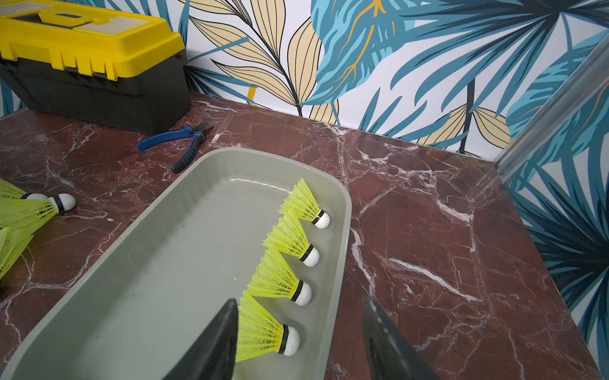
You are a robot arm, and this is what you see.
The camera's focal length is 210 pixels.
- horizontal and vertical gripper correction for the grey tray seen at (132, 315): 20 centimetres to the left; 15 centimetres down
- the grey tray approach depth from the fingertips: 10 centimetres
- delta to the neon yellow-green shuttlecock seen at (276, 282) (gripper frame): 3 centimetres to the left; 12 centimetres down; 12 centimetres forward
